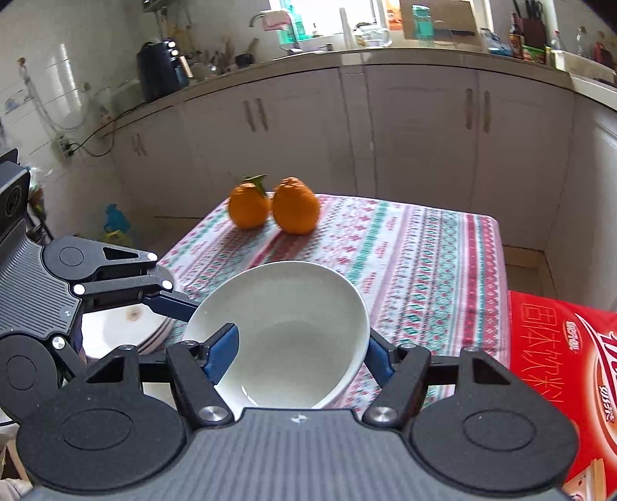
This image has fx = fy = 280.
(1) Camera-to-surface at (x=95, y=330) range (m)?
Solution: 0.355 meters.
(2) Which one is closer up, the surface at (x=476, y=93) or the surface at (x=462, y=311)?
Solution: The surface at (x=462, y=311).
(3) How much farther than the surface at (x=437, y=240) is the surface at (x=117, y=174) from the camera (m)?
Solution: 1.206 meters.
(4) Depth order question: does the surface at (x=461, y=128) come after the surface at (x=137, y=191) going away from the camera? Return a boolean.
Solution: False
